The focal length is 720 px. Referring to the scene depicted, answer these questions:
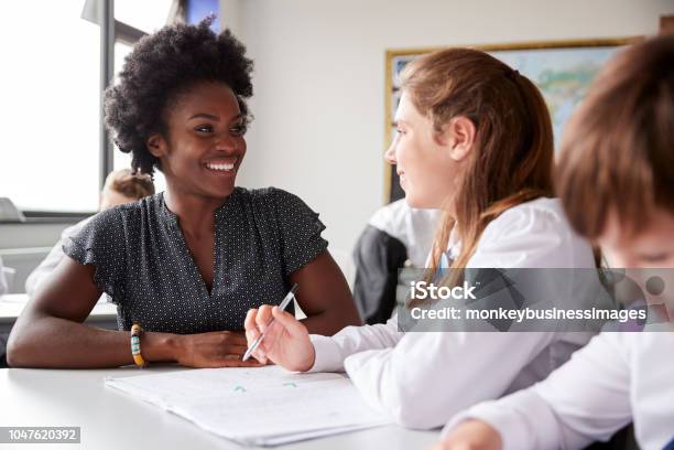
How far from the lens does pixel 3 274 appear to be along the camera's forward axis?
328cm

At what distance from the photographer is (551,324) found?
3.08 ft

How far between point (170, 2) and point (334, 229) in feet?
6.88

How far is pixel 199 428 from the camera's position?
0.91 metres

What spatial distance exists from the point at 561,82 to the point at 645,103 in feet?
15.6

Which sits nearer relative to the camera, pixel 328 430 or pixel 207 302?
pixel 328 430

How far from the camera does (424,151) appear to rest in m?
1.18

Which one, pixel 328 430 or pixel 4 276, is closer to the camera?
pixel 328 430

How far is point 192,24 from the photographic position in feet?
6.12

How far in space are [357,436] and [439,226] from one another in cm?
52

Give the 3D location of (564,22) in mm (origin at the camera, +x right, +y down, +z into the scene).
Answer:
(1621, -1440, 5164)

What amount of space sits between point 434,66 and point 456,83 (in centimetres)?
5

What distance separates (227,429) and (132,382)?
349 millimetres

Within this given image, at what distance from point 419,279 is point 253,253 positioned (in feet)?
1.62

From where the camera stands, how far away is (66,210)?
15.1 ft

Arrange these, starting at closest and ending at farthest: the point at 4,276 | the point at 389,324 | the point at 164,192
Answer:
the point at 389,324
the point at 164,192
the point at 4,276

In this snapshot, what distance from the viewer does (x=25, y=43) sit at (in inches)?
165

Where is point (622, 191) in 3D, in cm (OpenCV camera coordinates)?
(26, -3, 66)

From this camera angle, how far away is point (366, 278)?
359cm

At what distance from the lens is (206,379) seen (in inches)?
45.6

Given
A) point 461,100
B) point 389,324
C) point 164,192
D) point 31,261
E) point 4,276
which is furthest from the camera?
point 31,261

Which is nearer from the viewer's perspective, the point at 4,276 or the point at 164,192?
the point at 164,192

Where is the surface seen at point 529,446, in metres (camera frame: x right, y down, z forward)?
(0.21, 0.24, 0.80)
